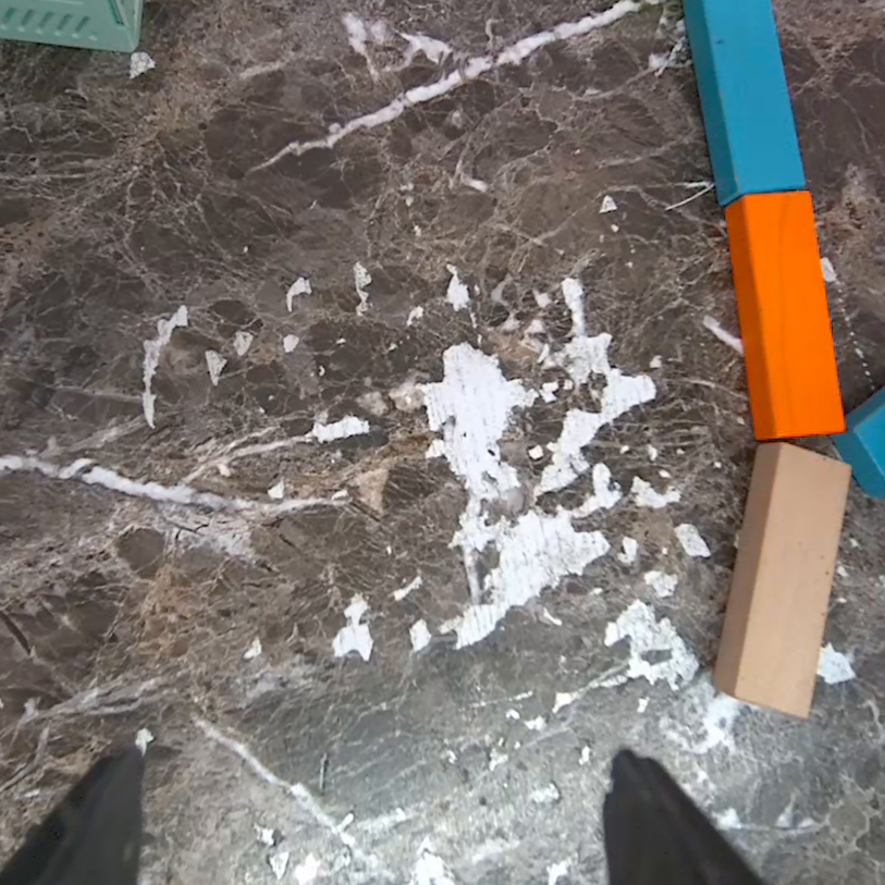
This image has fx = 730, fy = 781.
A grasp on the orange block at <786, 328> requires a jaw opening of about 0.033 m.
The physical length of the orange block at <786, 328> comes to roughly 0.088 m.
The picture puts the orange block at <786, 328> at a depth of 0.279 m.
